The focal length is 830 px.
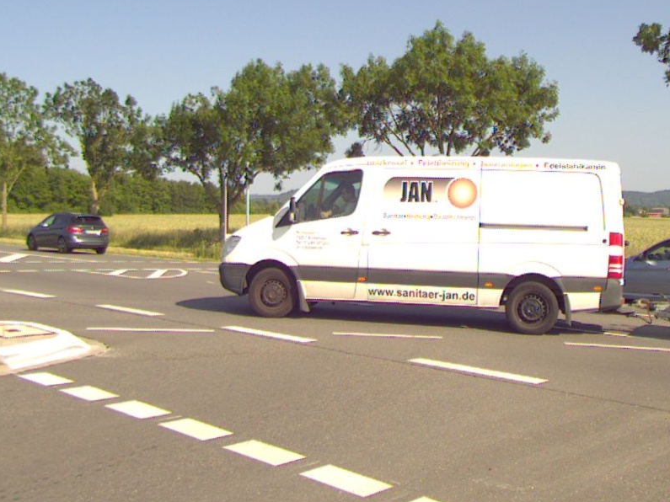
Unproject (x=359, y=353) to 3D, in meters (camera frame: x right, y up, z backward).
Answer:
(0.26, -1.01, -8.58)

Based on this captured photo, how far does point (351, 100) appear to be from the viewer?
3291 cm

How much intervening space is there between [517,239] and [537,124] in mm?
25532

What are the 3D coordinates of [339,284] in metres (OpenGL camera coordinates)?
(0.06, -0.45, -11.67)

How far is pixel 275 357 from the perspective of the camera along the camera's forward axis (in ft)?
26.2

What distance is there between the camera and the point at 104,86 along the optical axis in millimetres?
51145

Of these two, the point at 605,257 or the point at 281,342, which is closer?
the point at 281,342

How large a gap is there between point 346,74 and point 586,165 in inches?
911

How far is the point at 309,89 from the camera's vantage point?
4256 centimetres

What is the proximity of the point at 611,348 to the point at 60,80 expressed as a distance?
47433 millimetres

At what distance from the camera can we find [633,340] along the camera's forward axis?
33.2ft

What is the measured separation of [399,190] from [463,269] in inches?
54.4

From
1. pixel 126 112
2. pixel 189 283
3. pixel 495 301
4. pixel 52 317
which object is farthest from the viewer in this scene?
pixel 126 112

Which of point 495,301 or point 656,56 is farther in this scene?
point 656,56

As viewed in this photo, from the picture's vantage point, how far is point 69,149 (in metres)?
65.7

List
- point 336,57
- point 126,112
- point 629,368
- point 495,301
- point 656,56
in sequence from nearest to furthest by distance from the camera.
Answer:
point 629,368 < point 495,301 < point 656,56 < point 336,57 < point 126,112

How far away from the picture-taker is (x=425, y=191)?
11.3m

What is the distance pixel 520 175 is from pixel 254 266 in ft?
13.0

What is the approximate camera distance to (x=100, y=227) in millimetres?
31461

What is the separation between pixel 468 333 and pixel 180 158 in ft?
124

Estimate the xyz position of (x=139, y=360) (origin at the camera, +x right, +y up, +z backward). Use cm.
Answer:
(-181, -97, -781)

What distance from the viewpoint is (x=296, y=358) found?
808 cm
